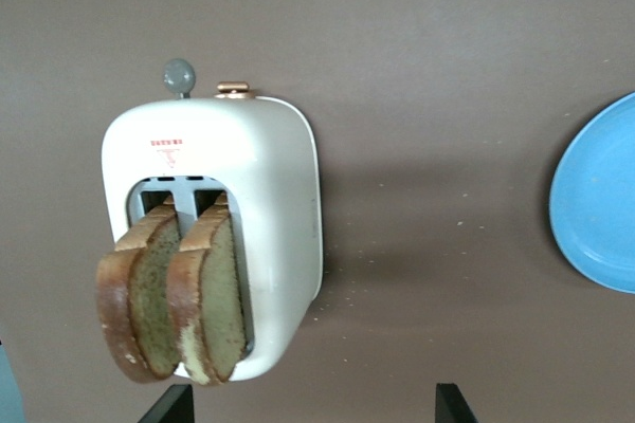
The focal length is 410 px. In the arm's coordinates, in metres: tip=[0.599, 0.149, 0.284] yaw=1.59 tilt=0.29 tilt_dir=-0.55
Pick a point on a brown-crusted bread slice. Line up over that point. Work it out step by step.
Brown-crusted bread slice: at (134, 319)
Spot straight below the gripper: (374, 207)
Offset right in the picture ≈ -0.124 m
Offset up in the picture ≈ -0.011 m
Picture right, in the arm's axes = (cos(yaw), sin(yaw)) = (cos(1.59), sin(1.59)) = (-0.019, 1.000)
Picture up, in the arm's axes = (-sin(yaw), cos(yaw)) = (-1.000, -0.019)
Move = offset right * picture right + offset up * picture up = -0.124 * (-0.019, 1.000) + (-0.011) * (-1.000, -0.019) = (0.013, -0.124) m
Goal = tip + move = (0.599, 0.149) + (0.013, -0.124) = (0.612, 0.025) m
Distance to move = sqrt(0.013^2 + (-0.124)^2) = 0.125 m
Lined up to begin with (within 0.02 m)? 0.125 >= 0.02, so no
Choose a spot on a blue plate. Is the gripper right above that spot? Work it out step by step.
Blue plate: at (615, 182)
Spot straight below the gripper: (374, 207)
Offset right in the picture ≈ 0.230 m
Offset up in the picture ≈ 0.031 m
Picture right, in the arm's axes = (cos(yaw), sin(yaw)) = (cos(1.59), sin(1.59)) = (-0.019, 1.000)
Picture up, in the arm's axes = (-sin(yaw), cos(yaw)) = (-1.000, -0.019)
Move = offset right * picture right + offset up * picture up = 0.230 * (-0.019, 1.000) + 0.031 * (-1.000, -0.019) = (-0.035, 0.229) m
Goal = tip + move = (0.599, 0.149) + (-0.035, 0.229) = (0.564, 0.378) m
Distance to move = sqrt((-0.035)^2 + 0.229^2) = 0.232 m
Lined up (within 0.02 m)? 0.232 >= 0.02, so no
